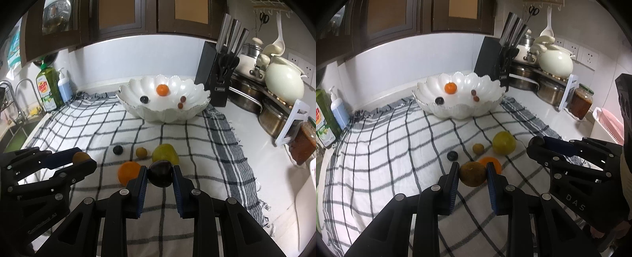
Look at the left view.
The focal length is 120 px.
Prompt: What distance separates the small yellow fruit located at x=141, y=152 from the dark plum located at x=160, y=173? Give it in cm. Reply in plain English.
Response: distance from the small yellow fruit located at x=141, y=152 to the dark plum located at x=160, y=173 is roughly 12.5 centimetres

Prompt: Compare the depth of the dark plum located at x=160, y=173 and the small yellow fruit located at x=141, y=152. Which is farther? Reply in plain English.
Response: Out of the dark plum located at x=160, y=173 and the small yellow fruit located at x=141, y=152, the one further from the camera is the small yellow fruit.

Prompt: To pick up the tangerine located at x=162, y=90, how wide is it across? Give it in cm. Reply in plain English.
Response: The tangerine located at x=162, y=90 has a width of 4.9 centimetres.

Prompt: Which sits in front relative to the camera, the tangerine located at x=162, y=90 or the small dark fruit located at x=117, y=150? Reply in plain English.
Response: The tangerine located at x=162, y=90 and the small dark fruit located at x=117, y=150 differ in depth, and the closer of them is the small dark fruit.

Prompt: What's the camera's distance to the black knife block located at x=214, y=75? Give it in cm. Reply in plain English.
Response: The picture puts the black knife block located at x=214, y=75 at a depth of 33.4 centimetres.

